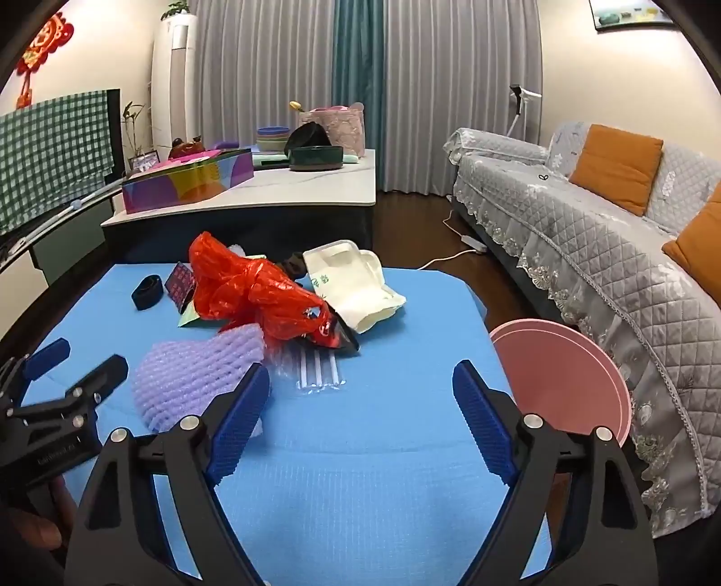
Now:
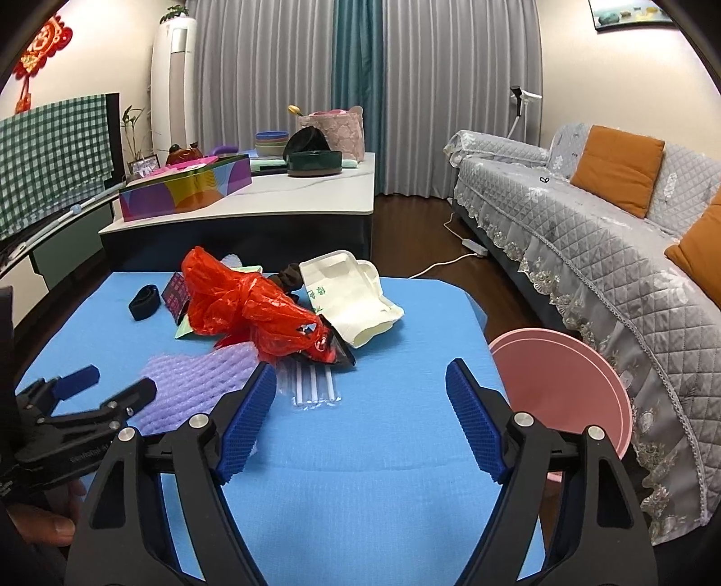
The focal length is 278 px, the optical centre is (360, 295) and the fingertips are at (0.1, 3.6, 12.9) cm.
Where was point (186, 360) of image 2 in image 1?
[190, 345]
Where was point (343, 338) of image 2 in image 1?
[346, 324]
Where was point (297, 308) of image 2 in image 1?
[303, 291]
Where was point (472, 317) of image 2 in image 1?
[472, 307]
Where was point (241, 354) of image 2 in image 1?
[247, 336]
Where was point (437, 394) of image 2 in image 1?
[440, 380]
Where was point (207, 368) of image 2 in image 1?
[213, 351]
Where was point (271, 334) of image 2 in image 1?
[277, 317]
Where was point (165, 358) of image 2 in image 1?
[170, 344]
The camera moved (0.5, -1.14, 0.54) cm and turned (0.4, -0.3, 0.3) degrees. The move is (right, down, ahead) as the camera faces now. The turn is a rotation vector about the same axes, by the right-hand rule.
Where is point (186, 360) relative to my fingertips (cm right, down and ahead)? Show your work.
Match in image 1: (190, 345)
Lens distortion: too large to triangulate
Depth by eye ≈ 20.3 cm
Right of the camera ≈ -15.2 cm
Down from the camera ≈ 5.6 cm
From the fingertips = (right, down, depth) − fingertips = (-15.2, 5.6, 20.3) − (0.1, 3.6, 12.9) = (-15.3, 2.0, 7.4) cm
Between the fingers? no
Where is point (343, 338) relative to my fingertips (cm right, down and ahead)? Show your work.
Match in image 1: (346, 324)
Lens distortion: small
Corrected for the turn = (346, 324) rotated by (-0.4, 0.3, -0.3) degrees = (348, 326)
Disparity in y = 326 − 338 = -12 px
Pixels from centre = 326 − 295 = 31 px
Depth = (focal length × move down − pixels from centre × move ahead) / disparity = (278 × (-1.14) − 31 × 0.54) / (-12) = (-316.92 − 16.74) / (-12) = -333.66 / (-12) = 27.8 cm
Right of the camera = (x − centre x) × depth / focal length = (343 − 360) × 27.8 / 278 = -1.7 cm
Down from the camera = (y − centre y) × depth / focal length = (338 − 295) × 27.8 / 278 = 4.3 cm
From the fingertips = (right, down, depth) − fingertips = (-1.7, 4.3, 27.8) − (0.1, 3.6, 12.9) = (-1.8, 0.7, 14.9) cm
Between the fingers? no
